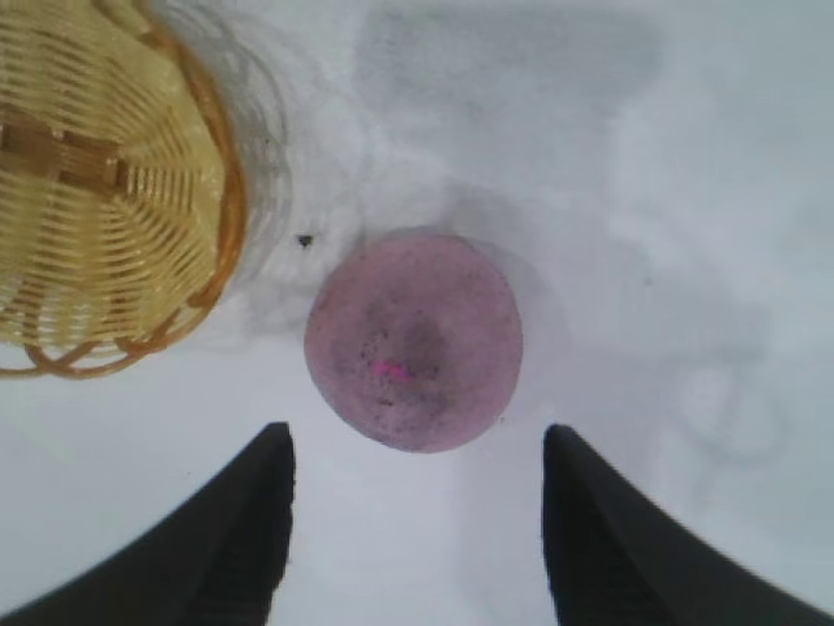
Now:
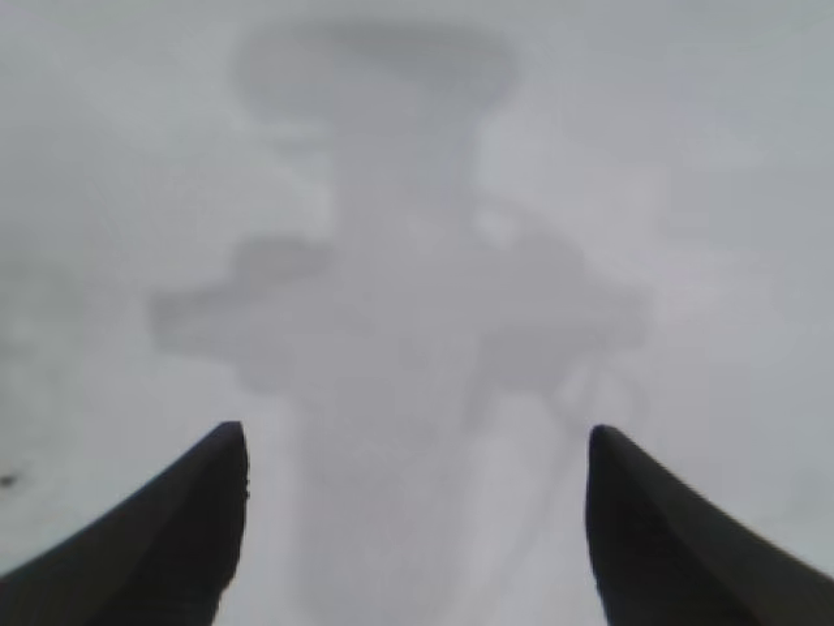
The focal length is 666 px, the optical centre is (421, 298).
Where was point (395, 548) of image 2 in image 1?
[721, 377]
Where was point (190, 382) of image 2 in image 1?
[520, 146]
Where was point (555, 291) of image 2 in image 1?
out of view
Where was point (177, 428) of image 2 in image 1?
[496, 199]
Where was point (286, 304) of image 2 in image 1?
[649, 56]
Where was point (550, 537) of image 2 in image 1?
out of view
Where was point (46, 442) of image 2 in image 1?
[355, 200]
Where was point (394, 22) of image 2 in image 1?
out of view
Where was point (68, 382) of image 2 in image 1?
[389, 133]
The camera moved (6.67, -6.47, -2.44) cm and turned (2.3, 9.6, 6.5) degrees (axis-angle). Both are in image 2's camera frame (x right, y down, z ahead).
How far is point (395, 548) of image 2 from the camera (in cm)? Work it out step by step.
Match in image 1: (721, 377)
Lens distortion: small
Corrected for the turn = (721, 377) rotated by (-2.3, -9.6, -6.5) degrees = (604, 372)
Shift in x = 604 − 395 = 209 px
Pixels from centre = 604 − 421 = 183 px
Depth = (focal length × move right − pixels from centre × move ahead) ÷ shift = (666 × 6.67 − 183 × (-2.44)) ÷ 209 = (4442.22 − (-446.52)) ÷ 209 = 4888.74 ÷ 209 = 23.4 cm
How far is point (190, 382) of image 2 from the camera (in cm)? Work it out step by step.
Match in image 1: (520, 146)
Lens distortion: small
Corrected for the turn = (520, 146) rotated by (-2.3, -9.6, -6.5) degrees = (392, 171)
Shift in y = 171 − 382 = -211 px
Pixels from centre = 171 − 298 = -127 px
Depth = (focal length × move down − pixels from centre × move ahead) ÷ shift = (666 × (-6.47) − (-127) × (-2.44)) ÷ (-211) = (-4309.02 − 309.88) ÷ (-211) = -4618.9 ÷ (-211) = 21.9 cm
